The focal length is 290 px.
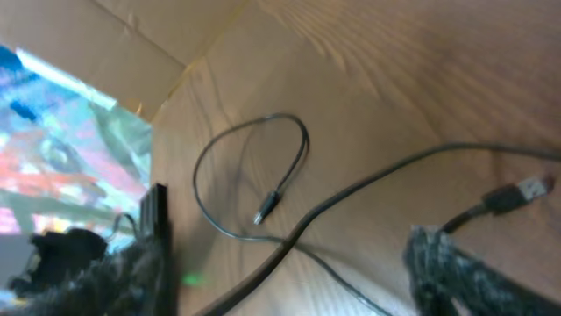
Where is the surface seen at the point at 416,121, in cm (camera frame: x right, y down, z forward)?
(12.6, -3.2, 25.8)

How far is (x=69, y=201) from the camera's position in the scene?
36.92 inches

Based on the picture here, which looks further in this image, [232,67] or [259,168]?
[232,67]

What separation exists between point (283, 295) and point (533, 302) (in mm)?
253

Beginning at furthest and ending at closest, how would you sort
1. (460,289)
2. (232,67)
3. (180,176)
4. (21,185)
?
(21,185), (232,67), (180,176), (460,289)

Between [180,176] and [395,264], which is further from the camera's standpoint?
[180,176]

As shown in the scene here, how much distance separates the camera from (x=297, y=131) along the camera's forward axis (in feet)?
1.212

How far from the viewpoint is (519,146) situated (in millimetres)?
196

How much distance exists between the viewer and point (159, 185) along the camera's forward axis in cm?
58.0

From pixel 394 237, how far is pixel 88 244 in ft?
1.223

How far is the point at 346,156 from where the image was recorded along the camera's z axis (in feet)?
0.975

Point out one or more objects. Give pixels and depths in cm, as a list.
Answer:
- USB plug (526, 186): 18.4 cm

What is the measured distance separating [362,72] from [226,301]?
0.310m

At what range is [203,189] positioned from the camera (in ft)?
1.552

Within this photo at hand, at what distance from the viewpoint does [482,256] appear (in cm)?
18.5

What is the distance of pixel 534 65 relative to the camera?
8.31 inches

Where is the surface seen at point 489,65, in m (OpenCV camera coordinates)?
(0.176, -0.076, 0.234)

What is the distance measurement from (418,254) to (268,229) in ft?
0.835
